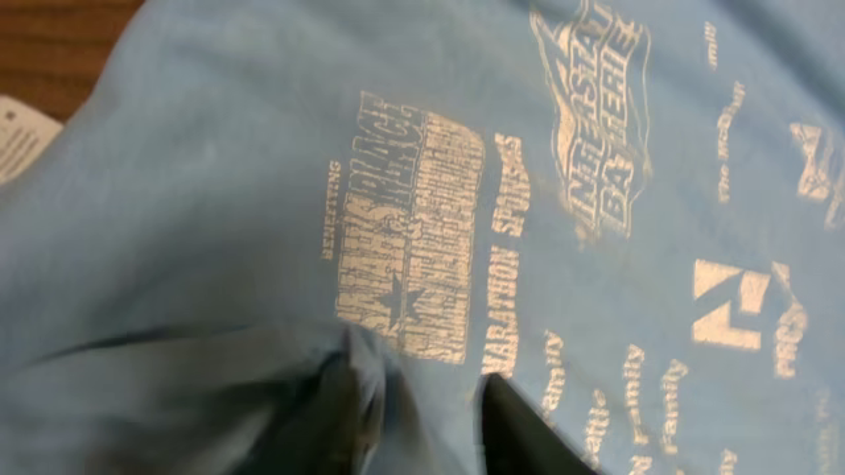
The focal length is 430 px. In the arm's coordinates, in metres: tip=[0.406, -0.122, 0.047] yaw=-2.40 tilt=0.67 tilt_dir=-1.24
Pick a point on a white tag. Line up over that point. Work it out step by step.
White tag: pixel (31, 129)
Spot straight below the gripper: (373, 360)
Gap right in the picture ≈ -0.103 m
Gap up in the picture ≈ 0.068 m
Picture right, in the arm's axes = (cos(yaw), sin(yaw)) = (cos(-2.40), sin(-2.40)) = (-0.737, -0.675)
Picture up, in the arm's axes = (-sin(yaw), cos(yaw)) = (0.675, -0.737)
Move = gap right × picture right + gap up × picture up = -0.103 × (-0.737, -0.675) + 0.068 × (0.675, -0.737) = (0.122, 0.019) m
Target = tip + move = (0.406, -0.122) + (0.122, 0.019) = (0.528, -0.103) m
Length of the move = √(0.122² + 0.019²) = 0.123 m
Lined up before the move (within 0.02 m)? 0.123 ≥ 0.02, so no
